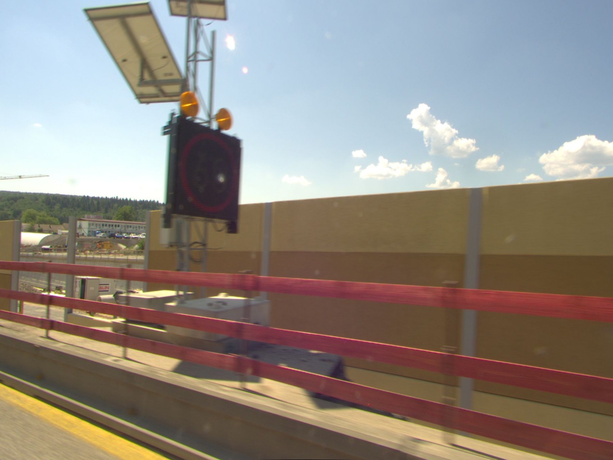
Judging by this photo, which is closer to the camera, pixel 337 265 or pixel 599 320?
pixel 599 320

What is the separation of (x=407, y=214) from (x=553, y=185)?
261 centimetres

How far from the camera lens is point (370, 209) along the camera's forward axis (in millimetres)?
8378

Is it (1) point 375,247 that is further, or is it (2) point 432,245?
(1) point 375,247

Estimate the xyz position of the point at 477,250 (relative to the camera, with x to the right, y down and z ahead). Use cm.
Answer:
(327, 38, 720)

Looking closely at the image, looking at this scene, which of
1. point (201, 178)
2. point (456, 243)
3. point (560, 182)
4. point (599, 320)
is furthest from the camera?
point (456, 243)

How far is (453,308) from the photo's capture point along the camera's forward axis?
7329 millimetres

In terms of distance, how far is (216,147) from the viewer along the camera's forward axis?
234 inches

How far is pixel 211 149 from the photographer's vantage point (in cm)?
582

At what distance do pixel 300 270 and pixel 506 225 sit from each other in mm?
4587

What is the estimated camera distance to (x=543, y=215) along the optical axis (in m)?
6.65

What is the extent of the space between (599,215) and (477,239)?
6.19 ft

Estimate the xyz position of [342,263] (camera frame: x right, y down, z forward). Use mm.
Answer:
(821, 754, 8655)

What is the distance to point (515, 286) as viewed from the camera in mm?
6813

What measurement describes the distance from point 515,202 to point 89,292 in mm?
40747

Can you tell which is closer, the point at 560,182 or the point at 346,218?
the point at 560,182

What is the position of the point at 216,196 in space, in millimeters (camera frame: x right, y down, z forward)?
(-1413, -504, 5915)

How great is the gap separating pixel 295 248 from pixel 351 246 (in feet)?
5.03

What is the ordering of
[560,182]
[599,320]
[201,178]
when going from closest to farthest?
[201,178], [599,320], [560,182]

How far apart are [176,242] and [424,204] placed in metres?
4.87

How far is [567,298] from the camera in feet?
21.0

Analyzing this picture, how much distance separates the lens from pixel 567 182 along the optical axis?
21.3 feet

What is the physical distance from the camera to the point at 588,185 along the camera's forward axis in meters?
6.33
